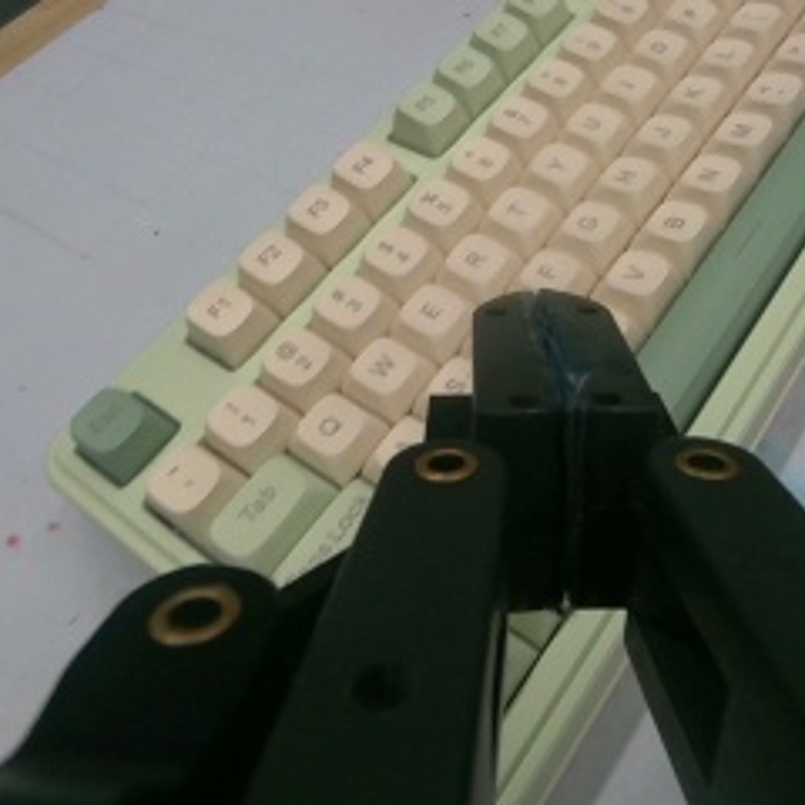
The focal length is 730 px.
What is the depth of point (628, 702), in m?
0.15
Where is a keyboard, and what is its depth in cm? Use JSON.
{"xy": [645, 155], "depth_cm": 19.9}
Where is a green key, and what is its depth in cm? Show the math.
Position in the image: (122, 427)
Edge pixels: (89, 399), (149, 459)
Size in the image = sqrt((149 - 89)^2 + (459 - 399)^2) = 85 px
Real size ≈ 2.0 cm
Distance from the camera = focal length * real size / size in the image = 730 * 2.0 / 85 = 17.2 cm
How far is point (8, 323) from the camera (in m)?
0.26
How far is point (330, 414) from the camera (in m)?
0.17
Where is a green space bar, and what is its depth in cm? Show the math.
Position in the image: (685, 353)
Edge pixels: (723, 234), (782, 273)
Size in the image = sqrt((782 - 723)^2 + (273 - 234)^2) = 71 px
Real size ≈ 1.7 cm
Distance from the camera = focal length * real size / size in the image = 730 * 1.7 / 71 = 17.5 cm
